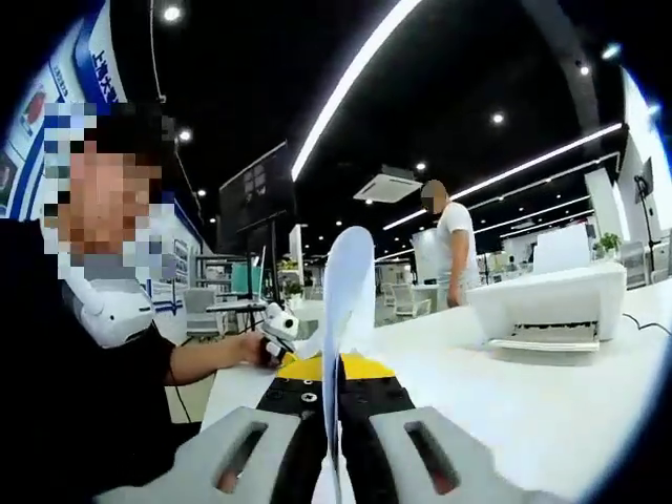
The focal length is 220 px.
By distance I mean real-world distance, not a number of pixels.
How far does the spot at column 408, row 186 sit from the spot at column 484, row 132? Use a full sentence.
The direct distance between the spot at column 484, row 132 and the spot at column 408, row 186 works out to 159.3 centimeters.
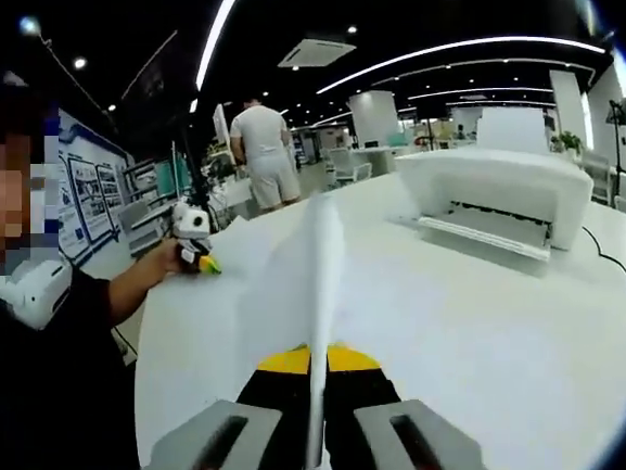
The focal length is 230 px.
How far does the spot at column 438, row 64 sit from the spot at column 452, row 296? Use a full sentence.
The direct distance between the spot at column 452, row 296 and the spot at column 438, row 64 works out to 466.4 centimeters.
